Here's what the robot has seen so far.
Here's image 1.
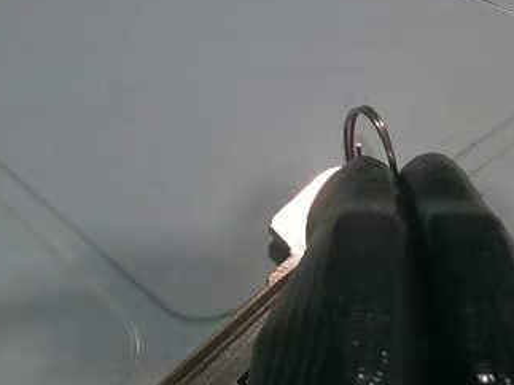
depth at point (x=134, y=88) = 14.3 cm
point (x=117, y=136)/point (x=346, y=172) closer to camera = point (x=346, y=172)
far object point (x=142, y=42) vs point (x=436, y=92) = point (x=142, y=42)
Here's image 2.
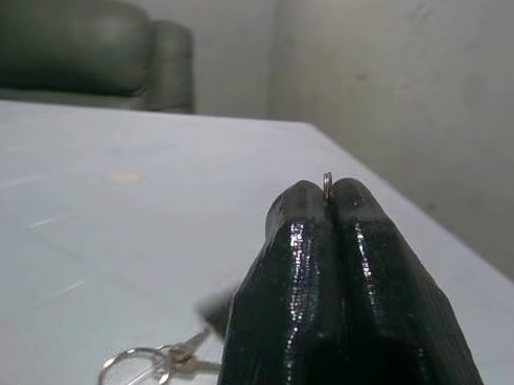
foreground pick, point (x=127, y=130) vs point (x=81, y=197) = point (x=81, y=197)
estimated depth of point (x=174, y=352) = 27.4 cm
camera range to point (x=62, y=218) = 42.8 cm
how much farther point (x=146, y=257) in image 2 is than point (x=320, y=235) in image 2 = 30.9 cm
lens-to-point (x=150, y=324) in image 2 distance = 29.8 cm
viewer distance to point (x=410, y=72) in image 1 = 14.0 cm
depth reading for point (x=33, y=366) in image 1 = 10.5 cm
